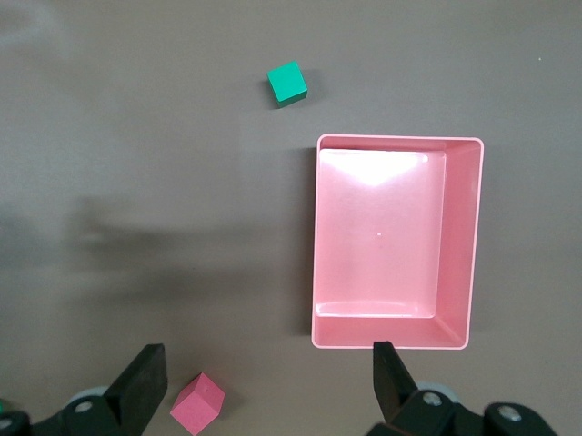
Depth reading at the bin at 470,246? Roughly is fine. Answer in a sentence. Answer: The bin at 470,246 has a depth from the camera of 54 cm.
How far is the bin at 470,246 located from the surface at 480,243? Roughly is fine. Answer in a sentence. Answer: A straight line from the bin at 470,246 to the surface at 480,243 would be 10 cm long.
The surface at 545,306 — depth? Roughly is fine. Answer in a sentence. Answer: The photo places the surface at 545,306 at a depth of 64 cm.
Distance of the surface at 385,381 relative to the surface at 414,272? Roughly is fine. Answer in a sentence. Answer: The surface at 385,381 lies at a distance from the surface at 414,272 of about 53 cm.
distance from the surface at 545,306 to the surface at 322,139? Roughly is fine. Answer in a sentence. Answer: Taking depth into account, the surface at 545,306 and the surface at 322,139 are 51 cm apart.
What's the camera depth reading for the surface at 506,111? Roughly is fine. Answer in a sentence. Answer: The camera sees the surface at 506,111 at a depth of 60 cm.
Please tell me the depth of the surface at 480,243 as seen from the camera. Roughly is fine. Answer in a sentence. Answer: The photo places the surface at 480,243 at a depth of 62 cm.
